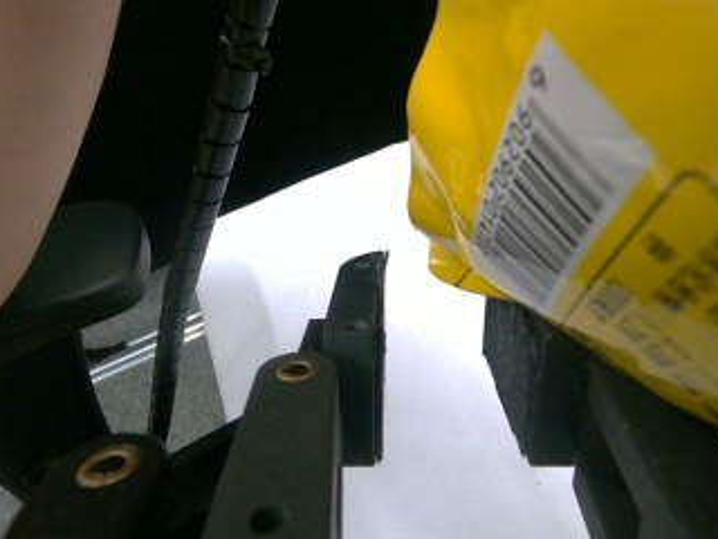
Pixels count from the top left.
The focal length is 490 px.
<question>Say which is nearer to the lens: the spot at pixel (591, 486) or the spot at pixel (104, 367).</question>
<answer>the spot at pixel (591, 486)</answer>
<question>how far is it the spot at pixel (88, 216) to the spot at pixel (256, 241)
Give it in centimetres. A rough figure will do.</question>
<answer>11 centimetres</answer>
<question>which one is more distant the spot at pixel (445, 416) or the spot at pixel (393, 194)</question>
<answer>the spot at pixel (393, 194)</answer>
